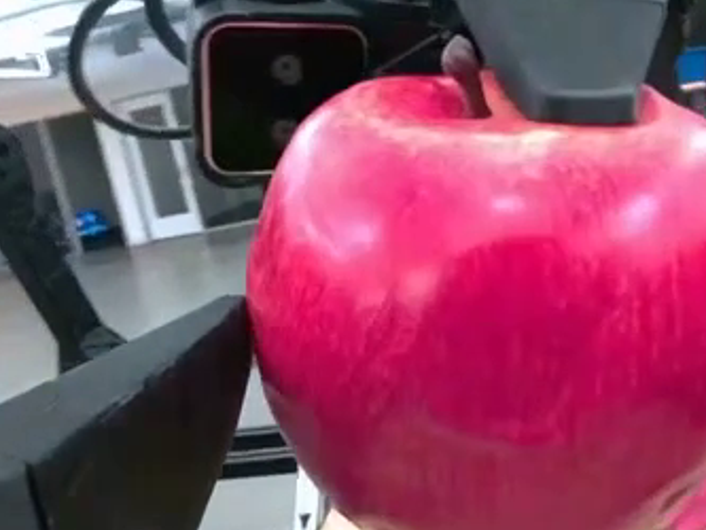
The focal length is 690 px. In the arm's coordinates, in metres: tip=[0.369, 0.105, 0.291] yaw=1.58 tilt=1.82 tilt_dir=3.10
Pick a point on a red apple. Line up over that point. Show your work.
Red apple: at (514, 270)
Going straight down, the gripper lands at: (501, 319)
Offset right in the image ≈ 0.002 m
Offset up in the image ≈ -0.032 m (as if seen from straight overhead; perspective puts the point's pixel above the landing spot)
Image right, in the arm's axes = (cos(yaw), sin(yaw)) = (cos(1.58), sin(1.58)) = (-0.009, 1.000)
Image up, in the arm's axes = (-sin(yaw), cos(yaw)) = (-1.000, -0.009)
Move = offset right × image right + offset up × image up = 0.002 × (-0.009, 1.000) + (-0.032) × (-1.000, -0.009) = (0.032, 0.002) m
Goal = tip + move = (0.369, 0.105) + (0.032, 0.002) = (0.401, 0.107) m
Length of the move = √(0.032² + 0.002²) = 0.032 m
Lined up before moving (within 0.02 m)? 0.032 ≥ 0.02, so no
